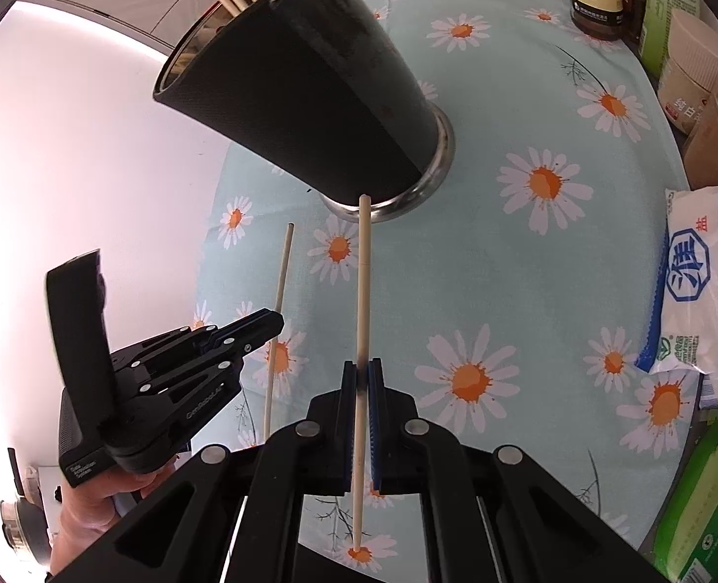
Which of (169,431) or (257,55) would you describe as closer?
(257,55)

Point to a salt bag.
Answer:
[707, 289]

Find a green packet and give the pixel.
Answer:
[707, 500]

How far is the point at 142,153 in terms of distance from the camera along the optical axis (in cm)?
101.4

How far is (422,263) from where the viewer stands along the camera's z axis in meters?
0.19

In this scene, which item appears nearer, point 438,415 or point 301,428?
point 301,428

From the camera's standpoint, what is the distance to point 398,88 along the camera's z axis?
0.13m

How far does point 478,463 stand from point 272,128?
14.9 cm

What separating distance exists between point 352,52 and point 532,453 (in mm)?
225

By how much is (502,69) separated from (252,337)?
27.8 centimetres

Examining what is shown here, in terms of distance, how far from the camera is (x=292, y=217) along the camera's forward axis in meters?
0.26

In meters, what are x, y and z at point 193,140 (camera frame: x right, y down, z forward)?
(-0.843, -0.774, 1.236)

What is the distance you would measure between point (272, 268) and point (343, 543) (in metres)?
0.25

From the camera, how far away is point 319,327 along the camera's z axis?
22.5 cm

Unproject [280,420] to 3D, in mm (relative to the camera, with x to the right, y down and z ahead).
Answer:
(-67, 109, 234)

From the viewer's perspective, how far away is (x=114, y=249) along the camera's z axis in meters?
0.99

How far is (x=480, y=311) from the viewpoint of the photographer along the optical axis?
16.8 centimetres

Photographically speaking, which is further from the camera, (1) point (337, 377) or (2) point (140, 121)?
(2) point (140, 121)

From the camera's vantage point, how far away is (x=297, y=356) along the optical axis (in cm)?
23.2
